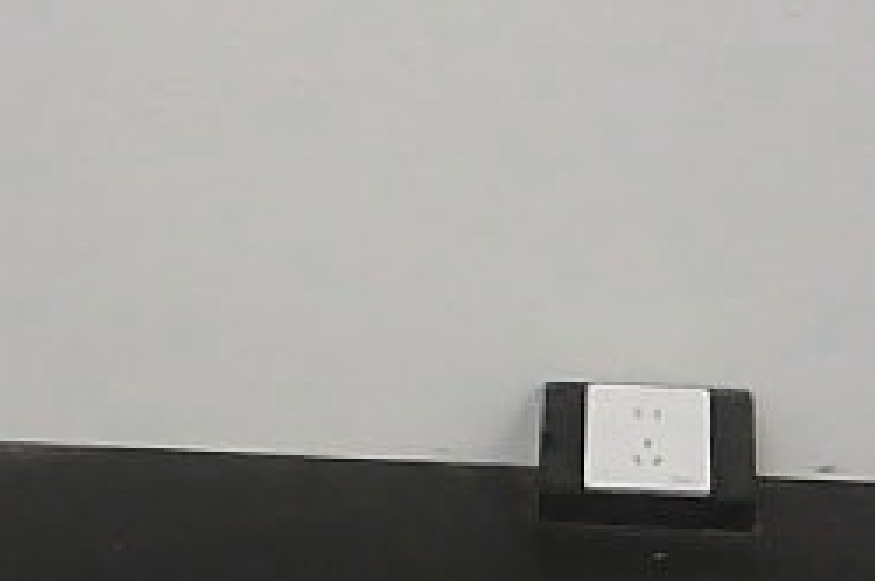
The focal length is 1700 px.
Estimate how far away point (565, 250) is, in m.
1.163
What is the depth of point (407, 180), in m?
1.160
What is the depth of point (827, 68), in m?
1.098
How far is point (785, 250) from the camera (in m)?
1.150
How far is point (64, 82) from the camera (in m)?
1.145
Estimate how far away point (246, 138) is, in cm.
115.5
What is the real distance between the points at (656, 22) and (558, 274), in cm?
18.0
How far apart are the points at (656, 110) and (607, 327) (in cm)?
15.5
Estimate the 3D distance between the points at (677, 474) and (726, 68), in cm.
26.7
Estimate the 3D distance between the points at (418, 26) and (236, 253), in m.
0.203
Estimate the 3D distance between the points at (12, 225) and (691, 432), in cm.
49.2
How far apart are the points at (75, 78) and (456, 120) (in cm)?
25.8
